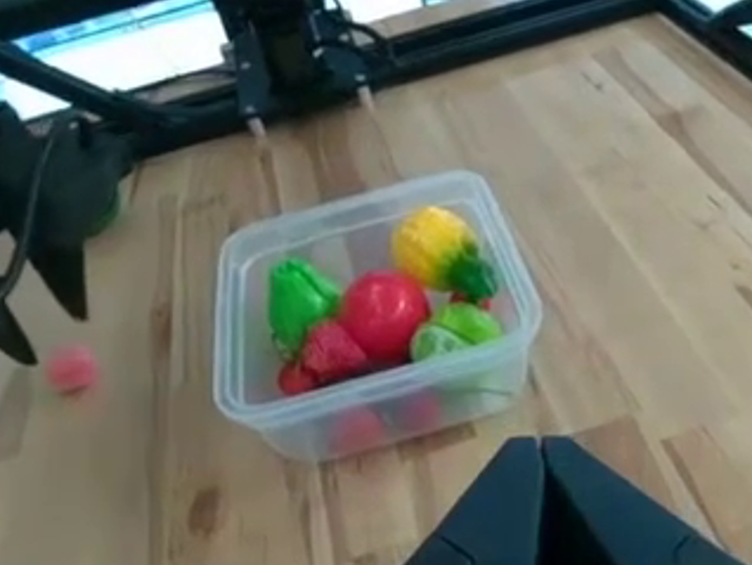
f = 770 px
1. Is the width of the red tomato @ (381, 310) over 1.3 inches?
yes
2. As the camera sees it, how much left or right, up or down, and forward or back does the strawberry @ (334, 360) need to travel to get to the red tomato @ (381, 310)? (in inches)
right by 1.1, up by 1.1, back by 0.1
